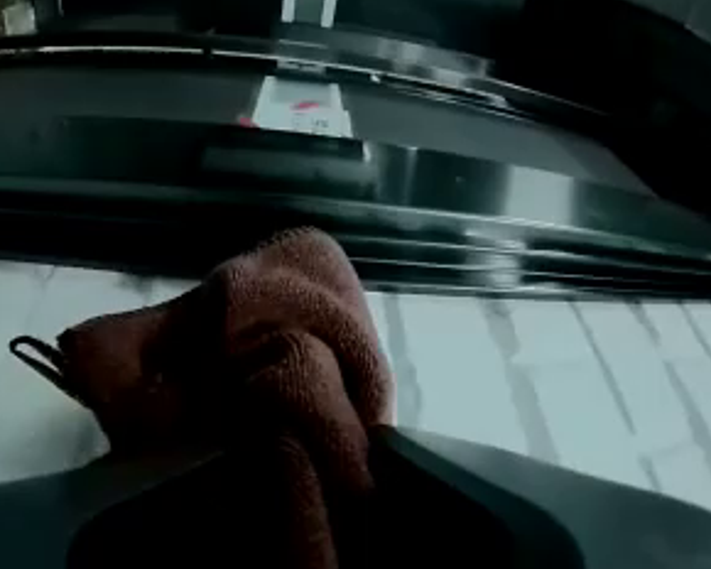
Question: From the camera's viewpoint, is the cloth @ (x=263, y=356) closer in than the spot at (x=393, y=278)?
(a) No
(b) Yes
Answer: (b)

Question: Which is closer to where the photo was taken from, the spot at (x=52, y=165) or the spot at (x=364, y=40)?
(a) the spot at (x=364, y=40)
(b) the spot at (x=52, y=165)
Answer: (b)

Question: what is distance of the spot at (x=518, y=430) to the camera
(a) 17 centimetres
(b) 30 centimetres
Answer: (a)

